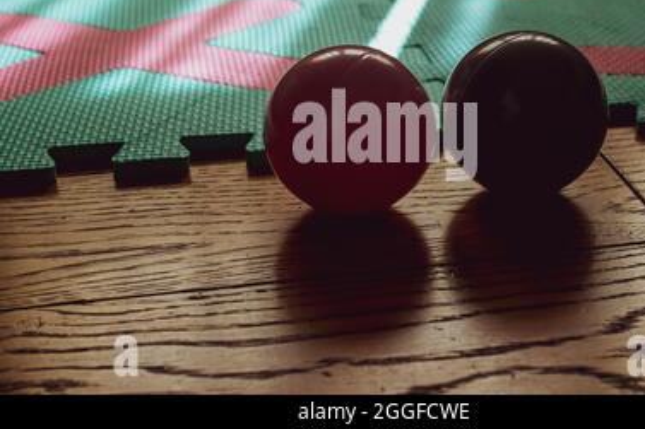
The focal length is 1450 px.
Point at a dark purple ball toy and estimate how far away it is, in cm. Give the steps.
Position in the image: (531, 111)
Edge pixels: (505, 35), (556, 190)
Size in pixels = √((556 − 505)² + (190 − 35)²) = 163 px
Real size ≈ 6.7 cm
Distance from the camera = focal length × real size / size in pixels = 1450 × 6.7 / 163 = 59.6 cm
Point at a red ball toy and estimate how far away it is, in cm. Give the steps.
Position in the image: (346, 130)
Edge pixels: (332, 48), (358, 211)
Size in pixels = √((358 − 332)² + (211 − 48)²) = 165 px
Real size ≈ 6.6 cm
Distance from the camera = focal length × real size / size in pixels = 1450 × 6.6 / 165 = 58.0 cm
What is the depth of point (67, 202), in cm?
62.7
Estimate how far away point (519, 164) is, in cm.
59.3
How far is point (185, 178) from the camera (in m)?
0.647
